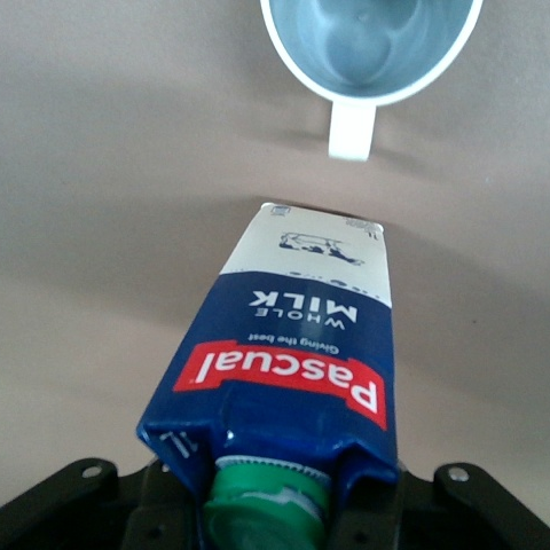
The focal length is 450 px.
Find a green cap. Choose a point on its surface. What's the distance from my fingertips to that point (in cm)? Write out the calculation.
Where the fingertips would meet: pixel (281, 447), depth: about 16.4 cm
Green cap: pixel (268, 507), depth: about 9.9 cm
Forward = object depth - fingertip depth = 9.9 - 16.4 = -6.5 cm
Right of the fingertips: about 0.1 cm
Down from the fingertips: about -1.1 cm
Straight-line distance = sqrt(forward^2 + right^2 + down^2) = sqrt((-6.5)^2 + 0.1^2 + (-1.1)^2) = 6.6 cm
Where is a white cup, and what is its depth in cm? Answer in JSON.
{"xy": [366, 54], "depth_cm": 24.6}
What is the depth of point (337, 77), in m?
0.25
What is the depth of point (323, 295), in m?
0.16
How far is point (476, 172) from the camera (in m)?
0.27
